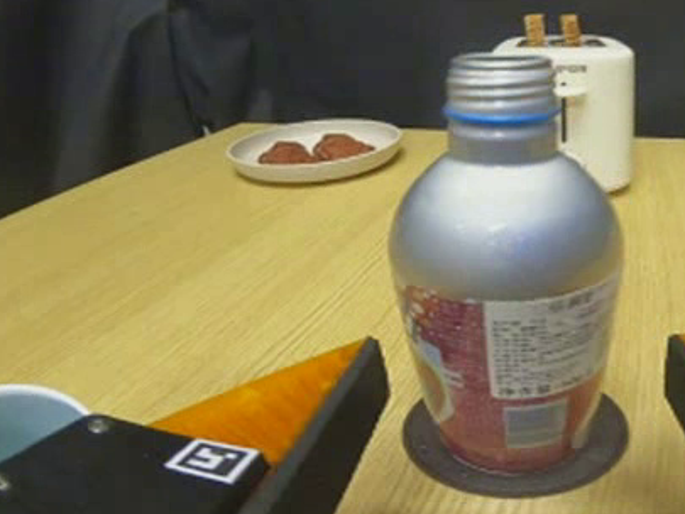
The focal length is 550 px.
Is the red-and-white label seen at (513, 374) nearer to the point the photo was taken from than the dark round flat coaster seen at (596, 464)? Yes.
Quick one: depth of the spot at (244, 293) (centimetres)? Roughly 42 cm.
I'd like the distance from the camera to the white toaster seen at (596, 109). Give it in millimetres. It's about 451 mm away.
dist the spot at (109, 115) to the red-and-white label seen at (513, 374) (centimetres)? Somewhere around 106 cm.
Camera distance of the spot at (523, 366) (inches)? It's 6 in away.
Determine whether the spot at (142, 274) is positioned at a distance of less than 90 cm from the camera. Yes.
